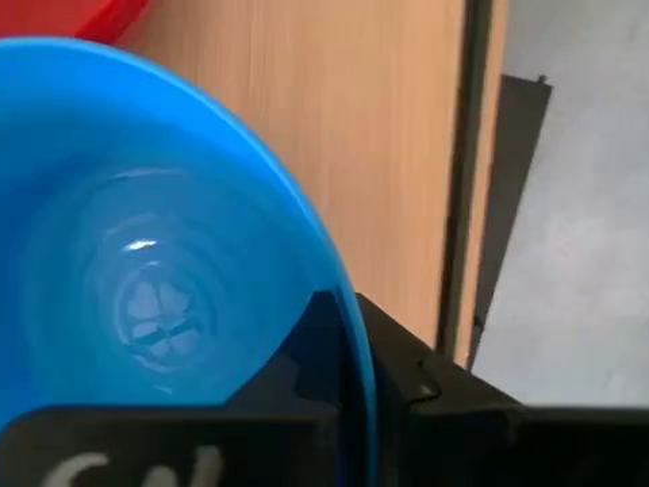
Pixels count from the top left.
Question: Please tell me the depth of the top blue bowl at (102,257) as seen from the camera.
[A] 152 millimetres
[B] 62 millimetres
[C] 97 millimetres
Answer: A

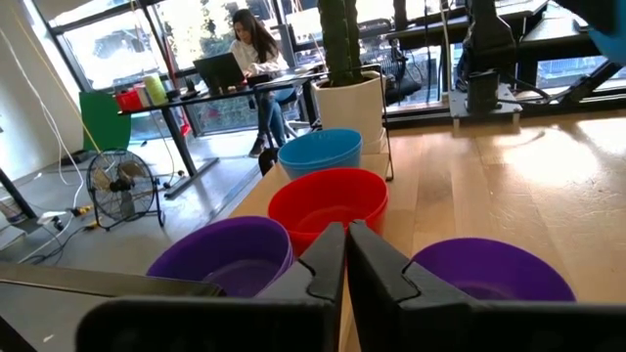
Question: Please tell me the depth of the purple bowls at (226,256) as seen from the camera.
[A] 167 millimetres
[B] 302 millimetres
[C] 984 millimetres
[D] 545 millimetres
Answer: B

